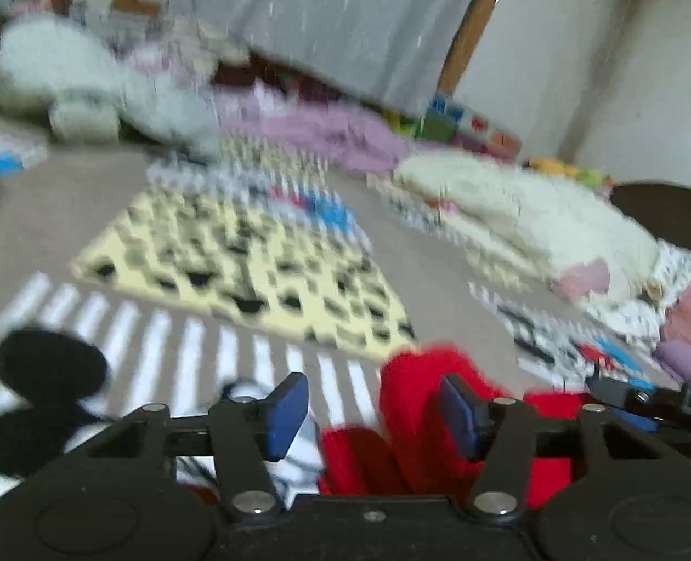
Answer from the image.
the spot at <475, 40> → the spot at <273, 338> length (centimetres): 177.2
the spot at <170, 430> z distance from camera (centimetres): 8.5
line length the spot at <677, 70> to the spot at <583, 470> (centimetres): 207.2
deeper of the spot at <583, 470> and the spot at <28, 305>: spot at <28, 305>
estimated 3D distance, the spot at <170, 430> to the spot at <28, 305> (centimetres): 19.9
